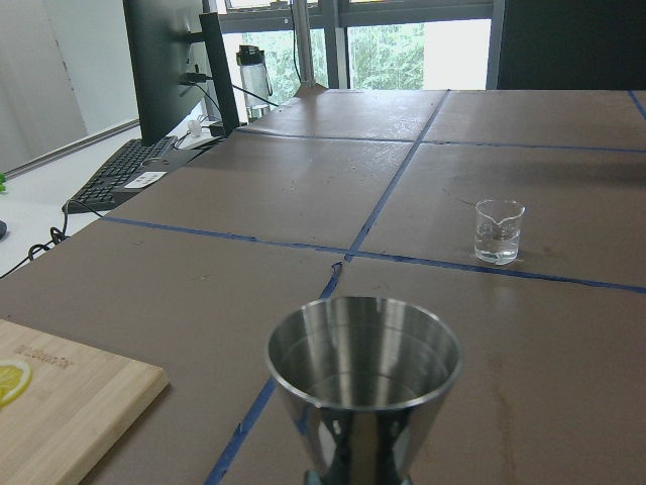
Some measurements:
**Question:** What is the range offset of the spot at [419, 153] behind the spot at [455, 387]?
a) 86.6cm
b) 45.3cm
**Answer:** b

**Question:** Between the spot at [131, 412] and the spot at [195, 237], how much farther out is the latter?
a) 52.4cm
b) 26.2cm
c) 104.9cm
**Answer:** b

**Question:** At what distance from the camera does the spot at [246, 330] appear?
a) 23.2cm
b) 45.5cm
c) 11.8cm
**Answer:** b

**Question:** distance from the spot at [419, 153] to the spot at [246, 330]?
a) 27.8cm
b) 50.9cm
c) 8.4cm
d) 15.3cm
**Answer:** b

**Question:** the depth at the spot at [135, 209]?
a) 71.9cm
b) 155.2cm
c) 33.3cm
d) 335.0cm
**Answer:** a

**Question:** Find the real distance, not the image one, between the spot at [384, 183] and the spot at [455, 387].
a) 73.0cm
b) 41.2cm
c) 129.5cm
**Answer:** b

